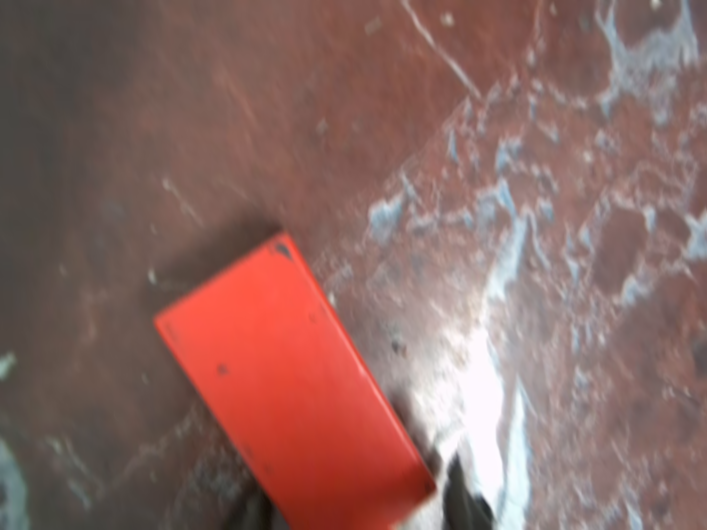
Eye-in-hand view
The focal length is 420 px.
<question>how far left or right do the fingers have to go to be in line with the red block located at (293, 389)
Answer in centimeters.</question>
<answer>Left by 1.2 cm.</answer>
